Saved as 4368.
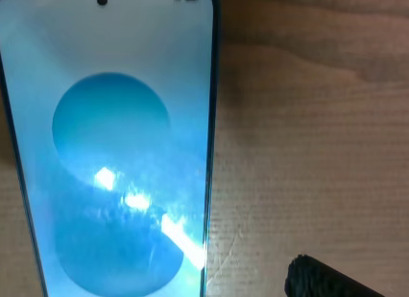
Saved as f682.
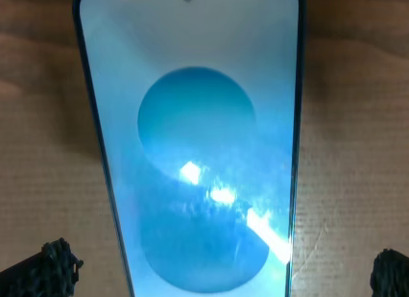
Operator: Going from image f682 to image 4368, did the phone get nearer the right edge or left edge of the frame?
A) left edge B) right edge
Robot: A
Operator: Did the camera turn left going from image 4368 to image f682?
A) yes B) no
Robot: A
